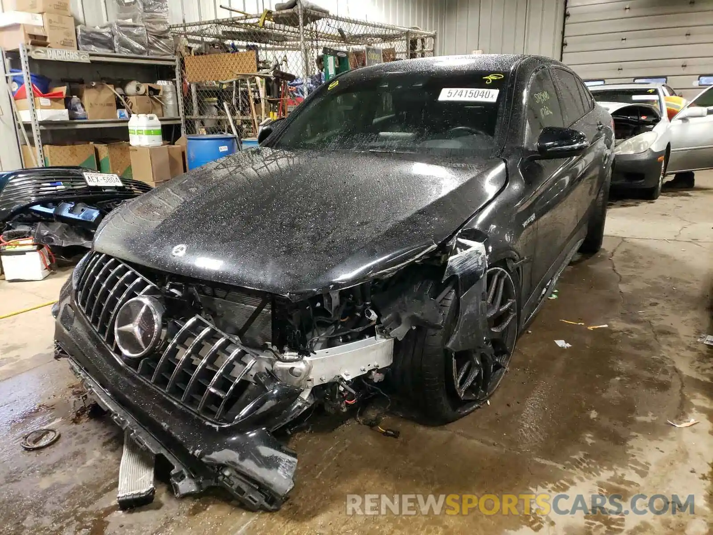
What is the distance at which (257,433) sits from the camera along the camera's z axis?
163cm

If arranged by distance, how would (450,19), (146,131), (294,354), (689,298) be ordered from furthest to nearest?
(450,19)
(146,131)
(689,298)
(294,354)

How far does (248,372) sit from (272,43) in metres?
7.08

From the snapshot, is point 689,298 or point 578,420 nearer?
point 578,420

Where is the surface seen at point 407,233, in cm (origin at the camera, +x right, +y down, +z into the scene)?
(18, -12, 176)

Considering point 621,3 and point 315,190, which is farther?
point 621,3

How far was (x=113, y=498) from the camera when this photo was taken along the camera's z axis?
185 cm

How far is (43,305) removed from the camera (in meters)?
3.65

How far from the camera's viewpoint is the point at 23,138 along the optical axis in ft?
19.3

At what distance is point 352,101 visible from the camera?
292 cm

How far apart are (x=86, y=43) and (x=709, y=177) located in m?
9.52

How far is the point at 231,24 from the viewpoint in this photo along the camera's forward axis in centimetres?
650

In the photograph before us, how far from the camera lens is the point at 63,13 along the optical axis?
5.66 metres

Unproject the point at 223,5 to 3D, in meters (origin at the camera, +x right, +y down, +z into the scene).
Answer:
(-2.02, -3.97, 7.71)

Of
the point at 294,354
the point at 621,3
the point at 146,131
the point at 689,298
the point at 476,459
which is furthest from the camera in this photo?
the point at 621,3

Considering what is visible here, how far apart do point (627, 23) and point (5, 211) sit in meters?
12.0

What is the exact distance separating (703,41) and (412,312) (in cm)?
1181

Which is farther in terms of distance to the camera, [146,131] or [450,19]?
[450,19]

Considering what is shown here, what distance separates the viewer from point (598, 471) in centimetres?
196

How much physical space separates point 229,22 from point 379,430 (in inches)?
235

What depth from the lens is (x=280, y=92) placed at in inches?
254

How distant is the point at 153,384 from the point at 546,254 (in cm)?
204

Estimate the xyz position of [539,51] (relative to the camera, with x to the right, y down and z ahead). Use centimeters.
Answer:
(430, -506, 1196)
